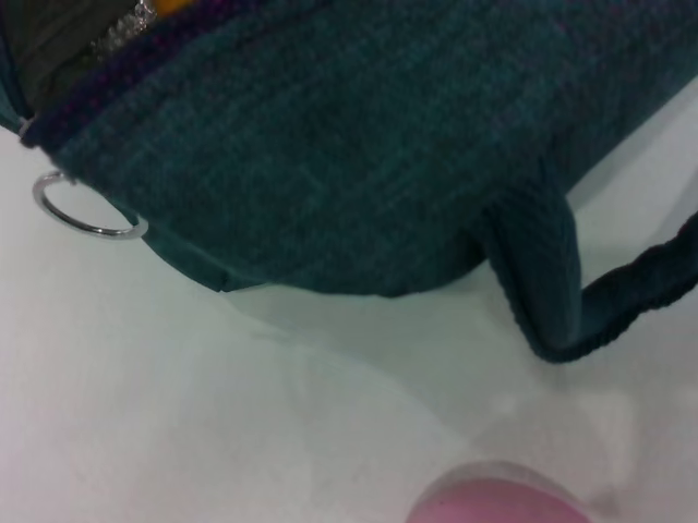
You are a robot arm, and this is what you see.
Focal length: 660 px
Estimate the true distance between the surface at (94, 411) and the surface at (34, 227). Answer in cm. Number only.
8.3
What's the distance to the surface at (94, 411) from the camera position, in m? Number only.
0.252
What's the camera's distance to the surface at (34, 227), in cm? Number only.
27.8
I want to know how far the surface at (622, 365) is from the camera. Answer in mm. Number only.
252
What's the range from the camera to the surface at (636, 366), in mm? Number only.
252
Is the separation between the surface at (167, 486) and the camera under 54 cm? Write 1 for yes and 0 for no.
1
